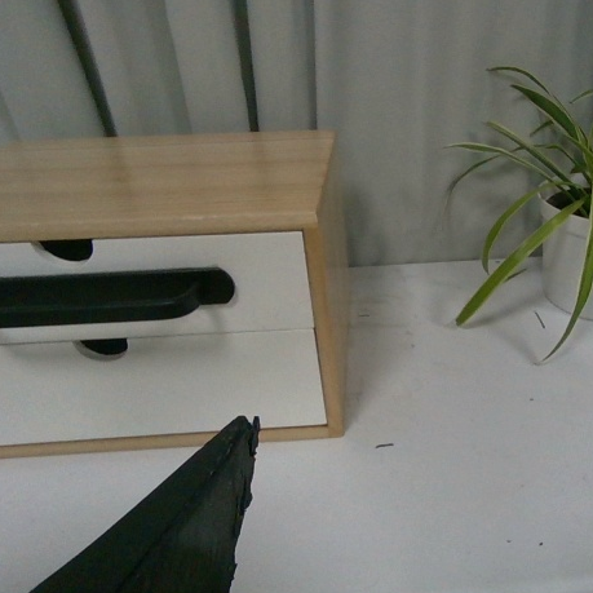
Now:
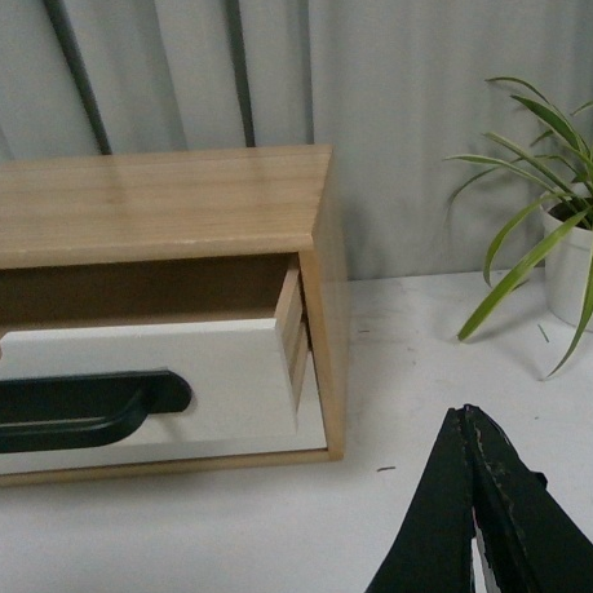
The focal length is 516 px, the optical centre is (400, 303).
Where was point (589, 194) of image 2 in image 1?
[587, 184]
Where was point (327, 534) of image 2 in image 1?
[326, 506]
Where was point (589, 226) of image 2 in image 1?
[586, 214]
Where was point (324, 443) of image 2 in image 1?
[324, 419]
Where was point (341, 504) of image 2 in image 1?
[340, 478]
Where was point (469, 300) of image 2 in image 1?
[467, 287]
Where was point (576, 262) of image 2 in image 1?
[573, 250]
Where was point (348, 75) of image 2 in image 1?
[351, 62]
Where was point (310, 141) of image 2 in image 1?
[314, 127]
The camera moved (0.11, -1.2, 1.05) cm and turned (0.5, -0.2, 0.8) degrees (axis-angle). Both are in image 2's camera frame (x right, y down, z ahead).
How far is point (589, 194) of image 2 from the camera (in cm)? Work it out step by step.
In image 1: (587, 184)
Lens distortion: small
Without the rotation = (587, 184) rotated by (-0.5, 0.2, -0.8) degrees = (587, 186)
Disparity in y = 186 - 194 = -8 px, too small to triangulate
Depth ~ 60.0 cm
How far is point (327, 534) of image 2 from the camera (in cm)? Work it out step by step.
In image 1: (326, 506)
Lens distortion: small
Without the rotation = (326, 506) rotated by (-0.5, 0.2, -0.8) degrees = (330, 512)
Disparity in y = 512 - 534 = -22 px
Pixels from centre = 512 - 303 = 209 px
Depth = (focal length * move down - pixels from centre * move ahead) / disparity = (516 * (-1.2) - 209 * 1.05) / (-22) = (-619.2 - 219.45) / (-22) = -838.65 / (-22) = 38.1 cm
